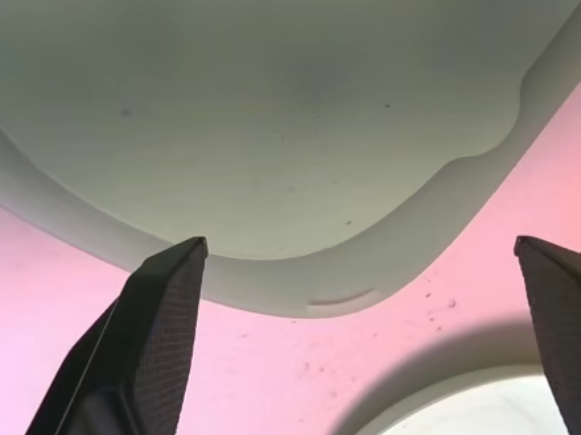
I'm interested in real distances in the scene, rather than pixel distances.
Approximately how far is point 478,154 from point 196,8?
0.110 metres

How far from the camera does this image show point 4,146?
0.573 feet

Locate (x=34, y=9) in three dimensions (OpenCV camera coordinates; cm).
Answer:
(-7.5, -6.1, 15.7)

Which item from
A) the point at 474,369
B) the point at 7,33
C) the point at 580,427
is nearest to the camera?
the point at 580,427

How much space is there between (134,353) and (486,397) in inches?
7.28

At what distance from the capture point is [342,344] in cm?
21.1

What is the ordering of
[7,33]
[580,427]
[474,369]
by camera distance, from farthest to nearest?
[474,369] > [7,33] > [580,427]

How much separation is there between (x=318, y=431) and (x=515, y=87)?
0.533 ft

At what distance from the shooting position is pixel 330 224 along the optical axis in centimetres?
19.3

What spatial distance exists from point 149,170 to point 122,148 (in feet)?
0.038

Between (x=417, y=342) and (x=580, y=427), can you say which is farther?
(x=417, y=342)

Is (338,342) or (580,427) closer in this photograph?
(580,427)

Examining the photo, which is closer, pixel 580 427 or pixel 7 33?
pixel 580 427

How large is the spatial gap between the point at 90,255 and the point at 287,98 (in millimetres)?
90

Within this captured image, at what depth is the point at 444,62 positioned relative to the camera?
0.575ft

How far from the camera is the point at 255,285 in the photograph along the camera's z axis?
0.198 m

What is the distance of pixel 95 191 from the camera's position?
0.185 meters

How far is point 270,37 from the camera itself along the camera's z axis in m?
0.167

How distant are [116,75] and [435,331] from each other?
0.507 feet

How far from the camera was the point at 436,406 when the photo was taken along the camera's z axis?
0.726 feet

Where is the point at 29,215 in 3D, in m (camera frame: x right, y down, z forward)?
(-0.089, -0.001, 0.183)

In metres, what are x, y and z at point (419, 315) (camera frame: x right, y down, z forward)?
(0.053, 0.040, 0.210)

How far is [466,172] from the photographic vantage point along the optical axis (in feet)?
0.624
